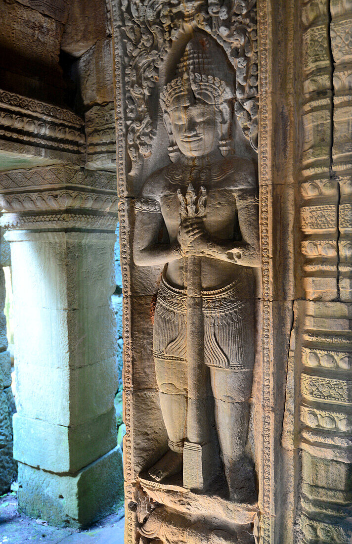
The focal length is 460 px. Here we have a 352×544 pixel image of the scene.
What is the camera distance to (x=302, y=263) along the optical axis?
285 centimetres

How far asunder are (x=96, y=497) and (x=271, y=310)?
3059mm

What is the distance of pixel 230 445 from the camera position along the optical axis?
297cm

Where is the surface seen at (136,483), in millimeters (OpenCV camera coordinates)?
(-285, 1534, 3320)

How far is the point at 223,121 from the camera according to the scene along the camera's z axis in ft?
9.67

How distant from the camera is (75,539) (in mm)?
4289

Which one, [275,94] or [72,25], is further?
[72,25]

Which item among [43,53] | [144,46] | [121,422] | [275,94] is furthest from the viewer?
[121,422]

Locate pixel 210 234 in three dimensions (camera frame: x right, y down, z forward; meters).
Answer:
(0.22, -0.24, 2.97)

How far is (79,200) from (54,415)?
212cm

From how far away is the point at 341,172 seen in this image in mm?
2703

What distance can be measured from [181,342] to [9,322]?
15.8ft

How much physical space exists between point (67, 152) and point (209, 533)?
319 cm

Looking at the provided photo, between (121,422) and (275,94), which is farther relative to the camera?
(121,422)

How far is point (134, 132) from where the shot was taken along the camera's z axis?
326 centimetres

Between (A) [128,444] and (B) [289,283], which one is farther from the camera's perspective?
(A) [128,444]

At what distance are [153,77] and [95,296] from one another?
226 centimetres

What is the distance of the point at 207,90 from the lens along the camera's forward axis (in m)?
2.93

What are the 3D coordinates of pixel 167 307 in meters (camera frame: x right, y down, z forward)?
(-0.06, 0.24, 3.13)

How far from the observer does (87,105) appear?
13.7 feet

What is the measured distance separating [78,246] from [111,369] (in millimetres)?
1416

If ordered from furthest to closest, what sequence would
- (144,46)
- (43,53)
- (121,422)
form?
(121,422), (43,53), (144,46)

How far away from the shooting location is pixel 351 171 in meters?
2.68
